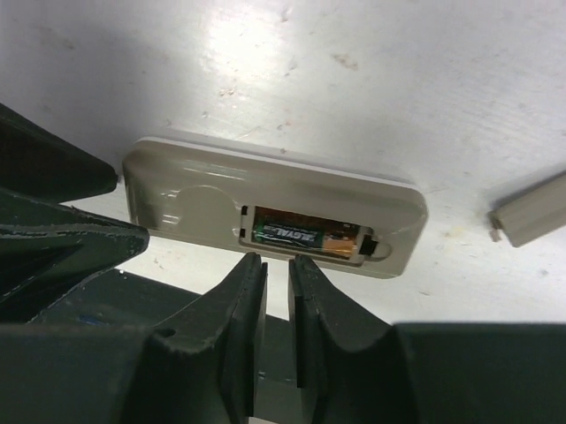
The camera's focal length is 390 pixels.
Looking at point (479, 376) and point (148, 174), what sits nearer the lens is point (479, 376).
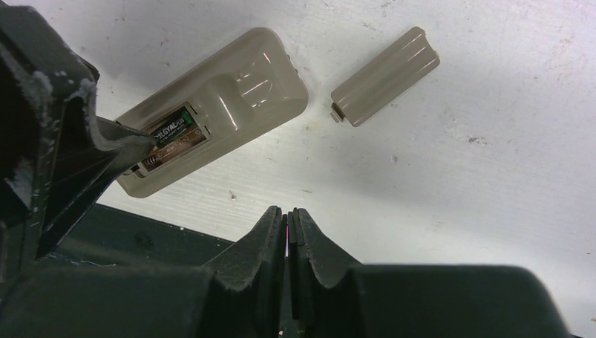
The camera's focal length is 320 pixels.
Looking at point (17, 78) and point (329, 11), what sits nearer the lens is point (17, 78).
